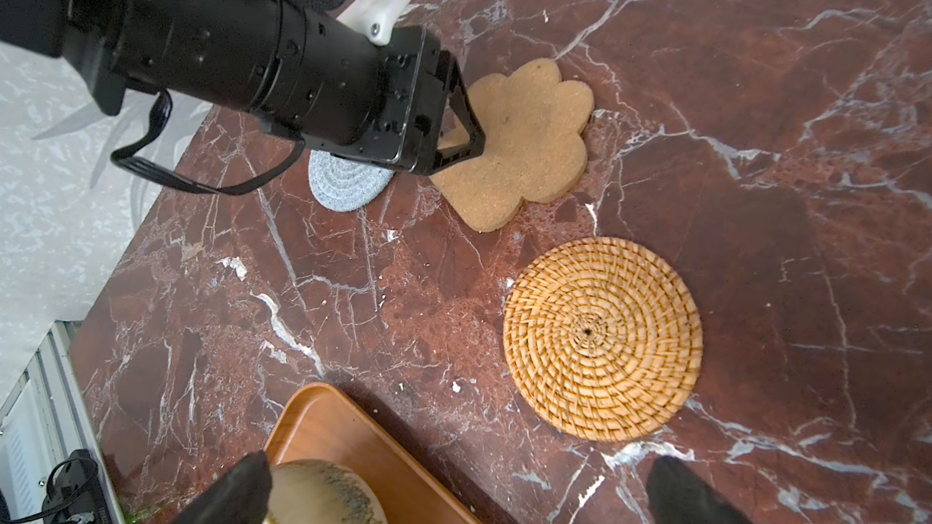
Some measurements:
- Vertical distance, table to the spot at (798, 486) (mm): 0
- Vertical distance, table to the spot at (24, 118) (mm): 123
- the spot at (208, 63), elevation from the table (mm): 175
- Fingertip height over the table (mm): 145
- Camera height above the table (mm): 239
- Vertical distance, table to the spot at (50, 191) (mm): 74
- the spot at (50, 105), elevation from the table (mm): 111
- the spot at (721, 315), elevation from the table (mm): 0
